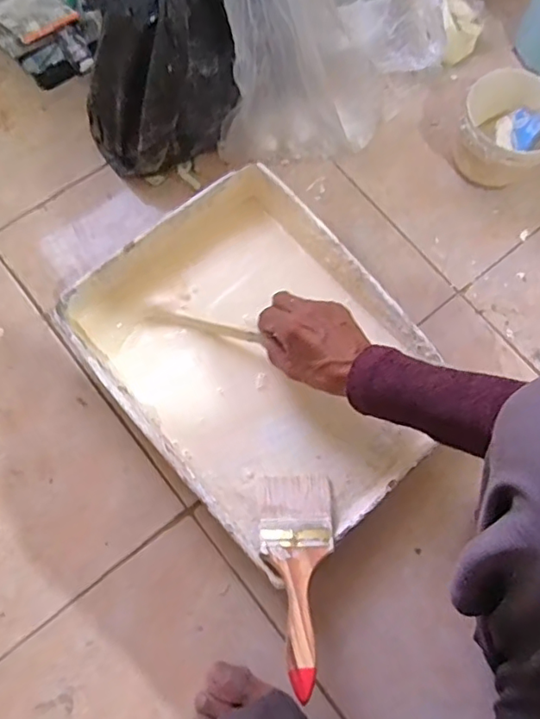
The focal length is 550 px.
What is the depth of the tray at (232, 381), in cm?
57.9
